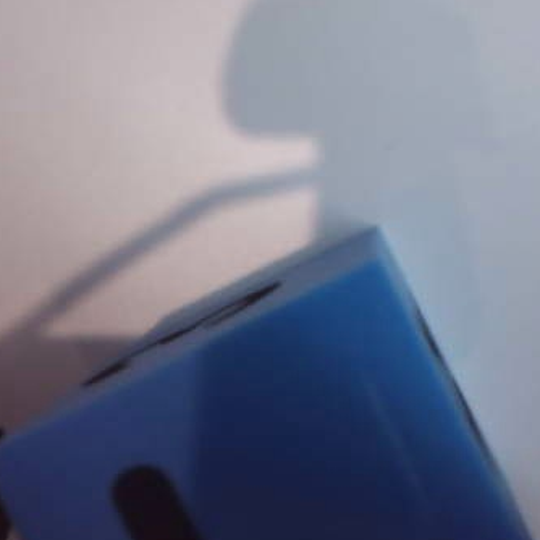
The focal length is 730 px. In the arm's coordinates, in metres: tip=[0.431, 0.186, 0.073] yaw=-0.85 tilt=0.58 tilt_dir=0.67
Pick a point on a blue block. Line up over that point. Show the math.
Blue block: pixel (288, 422)
Going straight down, the gripper lands at: (291, 460)
Gap right in the image ≈ 0.001 m
Gap up in the image ≈ 0.010 m
Image right, in the arm's axes = (cos(yaw), sin(yaw)) = (cos(-0.85), sin(-0.85)) = (0.660, -0.751)
Image up, in the arm's axes = (-sin(yaw), cos(yaw)) = (0.751, 0.660)
Move = gap right * image right + gap up * image up = 0.001 * (0.660, -0.751) + 0.010 * (0.751, 0.660) = (0.008, 0.006) m
New position = tip + move = (0.431, 0.186) + (0.008, 0.006) = (0.439, 0.192) m
Length of the move = sqrt(0.008^2 + 0.006^2) = 0.010 m
Already lined up (within 0.02 m)? 0.010 < 0.02, so yes
